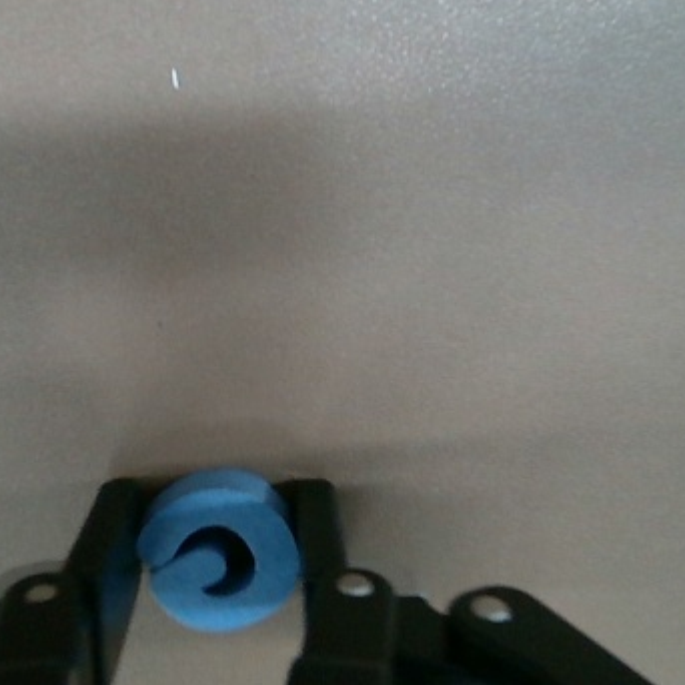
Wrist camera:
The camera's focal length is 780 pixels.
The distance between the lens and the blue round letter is 15 centimeters.
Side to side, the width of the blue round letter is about 3 centimeters.
